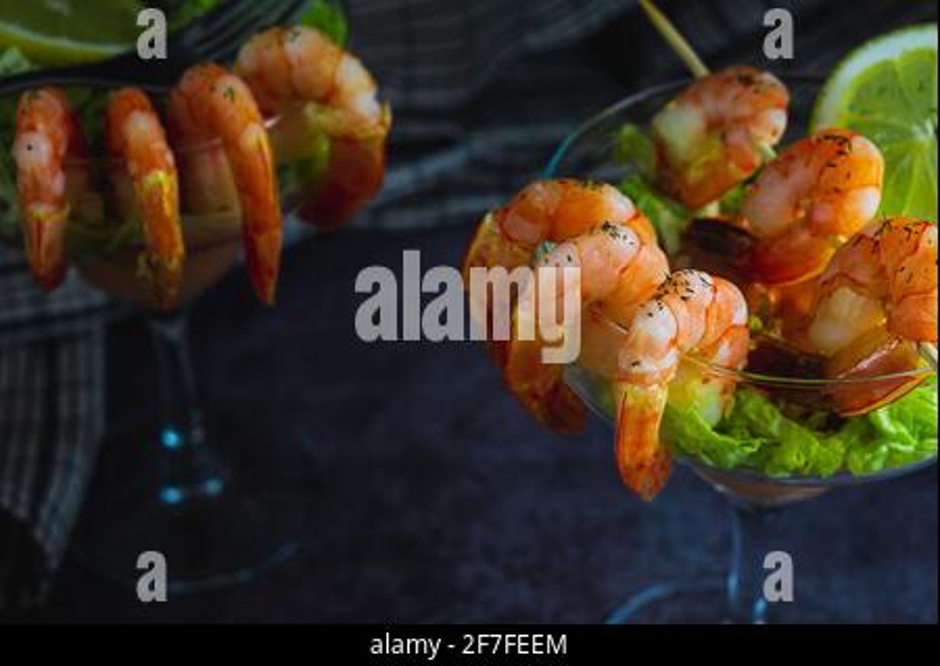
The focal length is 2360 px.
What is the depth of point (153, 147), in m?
0.647
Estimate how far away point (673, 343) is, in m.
0.579
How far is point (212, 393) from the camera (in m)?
0.837
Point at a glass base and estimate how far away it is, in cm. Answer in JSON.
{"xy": [184, 514], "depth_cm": 79.0}
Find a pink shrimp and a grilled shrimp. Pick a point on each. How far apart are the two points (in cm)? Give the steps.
Pink shrimp: pixel (245, 155), depth ≈ 65.9 cm
Grilled shrimp: pixel (523, 243), depth ≈ 62.2 cm
Gap across the image ≈ 8.1 cm
Depth gap = 65.9 - 62.2 = 3.7 cm
Straight-line distance = √(gap across the image² + depth gap²) = √(8.1² + 3.7²) = 8.9 cm
